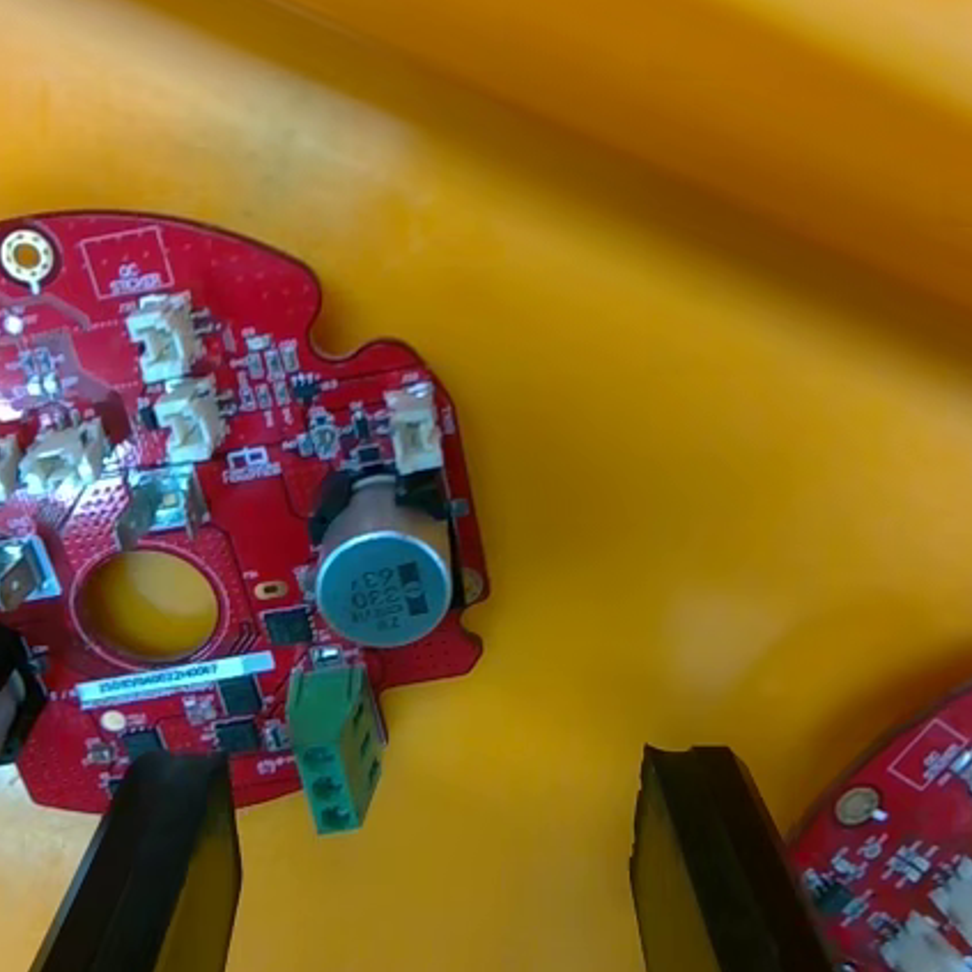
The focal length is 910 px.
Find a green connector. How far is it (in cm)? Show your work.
Pixel: (332, 724)
Edge pixels: (323, 668), (352, 828)
Apparent span = √((352 - 323)² + (828 - 668)²) = 163 px
Actual span ≈ 2.1 cm
Distance from the camera = focal length × actual span / apparent span = 910 × 2.1 / 163 = 11.7 cm
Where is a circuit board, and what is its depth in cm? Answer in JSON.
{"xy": [51, 403], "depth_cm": 11.1}
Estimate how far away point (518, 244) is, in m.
0.12
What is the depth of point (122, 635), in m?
0.13
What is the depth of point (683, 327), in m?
0.12
